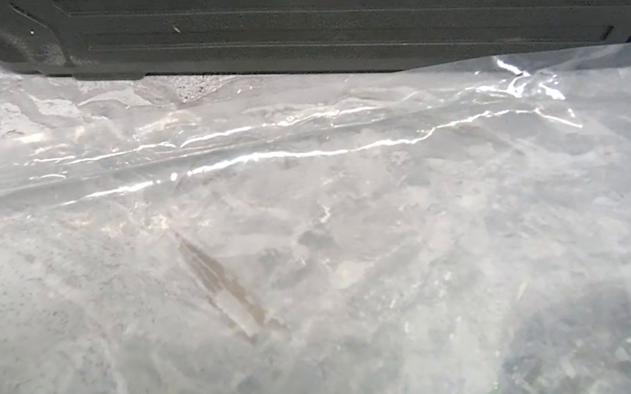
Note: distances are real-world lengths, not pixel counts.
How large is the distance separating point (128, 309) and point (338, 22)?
0.519 ft

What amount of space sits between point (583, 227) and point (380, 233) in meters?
0.081

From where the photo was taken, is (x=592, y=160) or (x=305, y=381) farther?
(x=592, y=160)

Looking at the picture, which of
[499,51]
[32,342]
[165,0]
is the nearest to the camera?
[32,342]

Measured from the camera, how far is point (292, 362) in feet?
0.519

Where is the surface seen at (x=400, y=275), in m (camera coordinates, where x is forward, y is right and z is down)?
(0.185, 0.029, 0.027)

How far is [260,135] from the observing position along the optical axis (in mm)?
215

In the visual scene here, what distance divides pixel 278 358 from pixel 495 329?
0.252 feet

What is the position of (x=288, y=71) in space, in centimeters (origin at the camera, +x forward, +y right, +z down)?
(24.5, -1.6, -6.3)

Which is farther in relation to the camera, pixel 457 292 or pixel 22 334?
pixel 457 292

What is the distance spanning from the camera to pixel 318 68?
0.816 feet

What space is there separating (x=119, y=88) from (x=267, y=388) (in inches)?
6.21

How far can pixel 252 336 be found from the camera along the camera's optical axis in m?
0.161

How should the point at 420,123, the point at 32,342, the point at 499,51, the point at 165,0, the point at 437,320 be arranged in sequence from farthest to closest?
the point at 499,51 > the point at 420,123 > the point at 165,0 > the point at 437,320 > the point at 32,342

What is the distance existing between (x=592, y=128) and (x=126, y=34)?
226 millimetres

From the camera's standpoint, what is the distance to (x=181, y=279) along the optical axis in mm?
167

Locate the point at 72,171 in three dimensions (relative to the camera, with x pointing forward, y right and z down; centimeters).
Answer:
(18.5, -10.9, -1.1)

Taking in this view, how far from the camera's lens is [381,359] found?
16.5 cm

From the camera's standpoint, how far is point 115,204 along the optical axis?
0.588ft

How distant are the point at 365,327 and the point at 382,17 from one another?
5.46 inches

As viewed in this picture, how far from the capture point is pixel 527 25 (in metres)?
0.251

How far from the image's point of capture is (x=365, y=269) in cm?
18.4

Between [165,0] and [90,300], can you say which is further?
[165,0]
